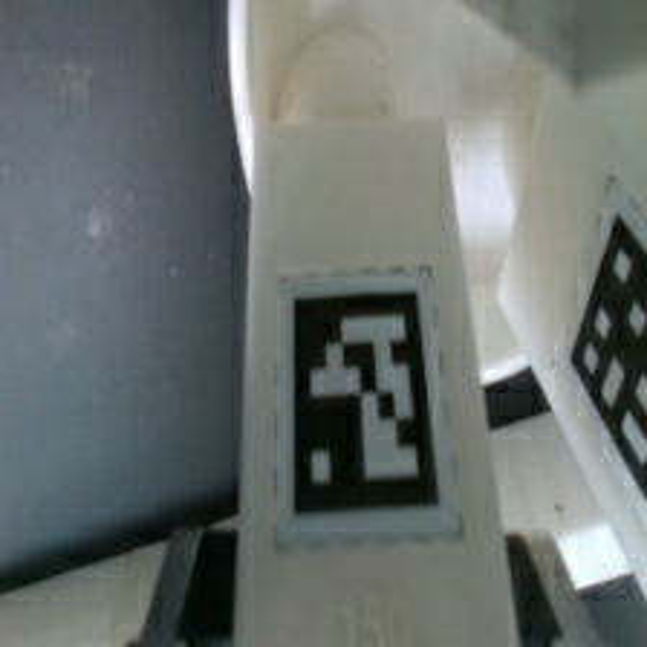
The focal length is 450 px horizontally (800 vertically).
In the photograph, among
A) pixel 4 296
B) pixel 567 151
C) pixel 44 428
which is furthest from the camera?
pixel 44 428

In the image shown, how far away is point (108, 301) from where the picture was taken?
0.15 metres

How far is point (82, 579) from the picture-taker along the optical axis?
0.19 meters

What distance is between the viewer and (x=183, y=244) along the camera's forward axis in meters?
0.14

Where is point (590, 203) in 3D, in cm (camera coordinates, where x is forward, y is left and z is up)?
(9.2, -5.3, 1.3)

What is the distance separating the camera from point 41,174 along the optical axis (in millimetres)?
132

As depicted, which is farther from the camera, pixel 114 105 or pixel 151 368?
pixel 151 368

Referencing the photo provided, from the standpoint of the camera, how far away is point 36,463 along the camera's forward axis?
174mm

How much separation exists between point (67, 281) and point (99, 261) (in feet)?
0.04

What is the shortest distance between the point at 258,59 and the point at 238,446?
0.09 meters

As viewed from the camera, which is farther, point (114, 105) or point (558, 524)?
point (558, 524)

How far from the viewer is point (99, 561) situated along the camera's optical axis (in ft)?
0.64

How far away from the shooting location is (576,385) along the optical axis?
9.8 cm

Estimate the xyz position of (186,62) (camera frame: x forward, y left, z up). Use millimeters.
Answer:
(122, 38, 39)

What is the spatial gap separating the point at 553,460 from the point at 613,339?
8.4cm

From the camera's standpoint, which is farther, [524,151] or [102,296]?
[102,296]

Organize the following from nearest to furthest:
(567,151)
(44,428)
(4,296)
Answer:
(567,151) < (4,296) < (44,428)

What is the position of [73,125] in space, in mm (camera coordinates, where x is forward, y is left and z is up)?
(127, 71, 30)

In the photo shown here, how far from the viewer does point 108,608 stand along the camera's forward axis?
18.4 cm

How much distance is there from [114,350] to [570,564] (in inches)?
6.35

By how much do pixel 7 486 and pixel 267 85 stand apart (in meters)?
0.14

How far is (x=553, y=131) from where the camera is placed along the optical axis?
101 mm

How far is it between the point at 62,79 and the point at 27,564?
13.4 cm
